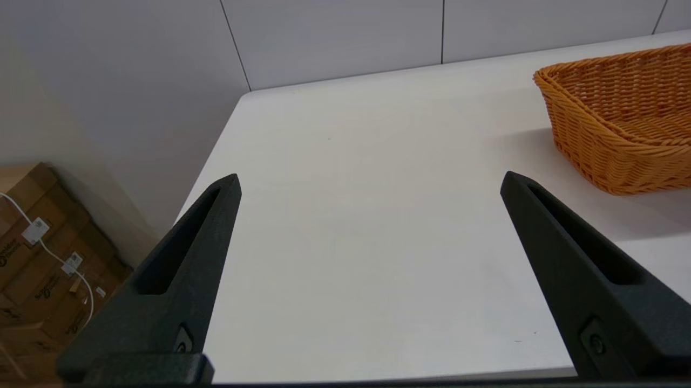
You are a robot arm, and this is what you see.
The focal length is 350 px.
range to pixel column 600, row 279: 7.5cm
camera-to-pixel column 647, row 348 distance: 6.2cm
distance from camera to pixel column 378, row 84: 67.0cm
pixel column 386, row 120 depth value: 56.1cm
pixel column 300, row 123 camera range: 59.1cm
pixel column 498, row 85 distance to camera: 60.4cm
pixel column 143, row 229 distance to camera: 91.0cm
